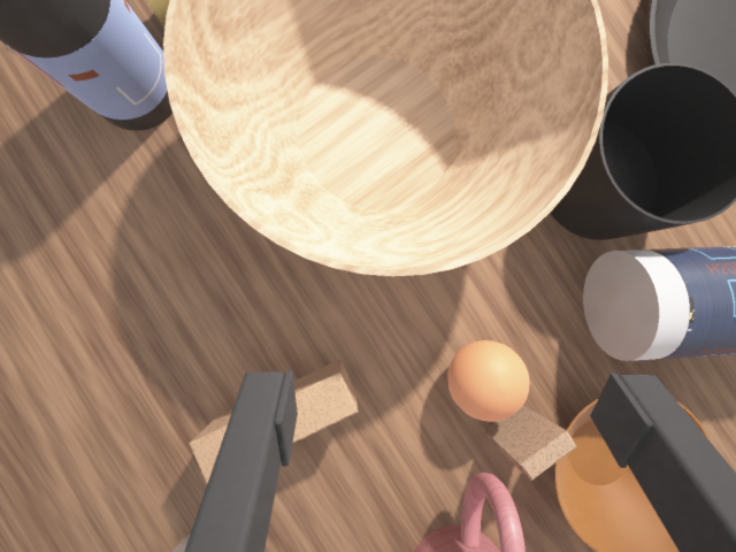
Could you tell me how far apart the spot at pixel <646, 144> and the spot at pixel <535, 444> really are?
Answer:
About 20 cm.
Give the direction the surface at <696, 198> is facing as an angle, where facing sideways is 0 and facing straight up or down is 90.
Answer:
About 1 degree.
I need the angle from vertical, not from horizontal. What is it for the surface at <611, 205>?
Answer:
About 0 degrees.
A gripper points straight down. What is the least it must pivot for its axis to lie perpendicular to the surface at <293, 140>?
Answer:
About 51 degrees.
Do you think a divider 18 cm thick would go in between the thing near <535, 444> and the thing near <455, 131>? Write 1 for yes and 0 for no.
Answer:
0
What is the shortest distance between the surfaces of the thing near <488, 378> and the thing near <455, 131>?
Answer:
About 6 cm.
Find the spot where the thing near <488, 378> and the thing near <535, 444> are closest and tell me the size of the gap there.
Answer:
About 1 cm.
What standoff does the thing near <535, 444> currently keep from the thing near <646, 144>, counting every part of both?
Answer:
About 11 cm.
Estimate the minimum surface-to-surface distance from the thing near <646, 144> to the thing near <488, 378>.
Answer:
About 8 cm.
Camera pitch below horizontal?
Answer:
About 85 degrees.
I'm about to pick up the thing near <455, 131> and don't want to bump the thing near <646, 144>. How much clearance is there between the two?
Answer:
About 2 cm.
